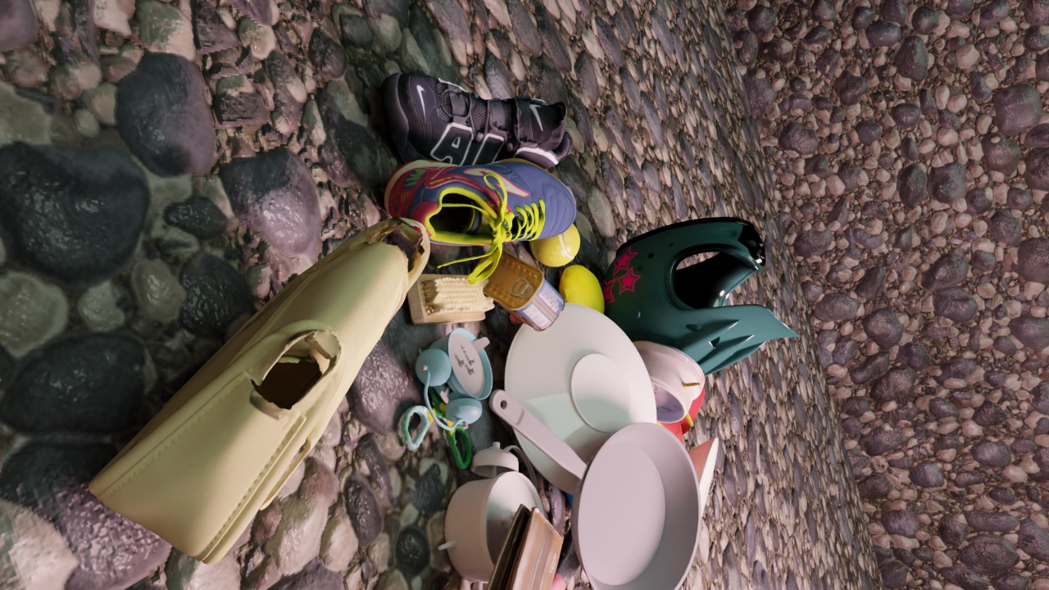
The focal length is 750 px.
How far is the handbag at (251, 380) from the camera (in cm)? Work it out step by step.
Opposite edges: (427, 234), (146, 529)
Actual size ≈ 26.6 cm
Apparent size = √((427 - 146)² + (529 - 234)²) = 407 px
Distance = focal length · actual size / apparent size = 750 · 26.6 / 407 = 49.0 cm
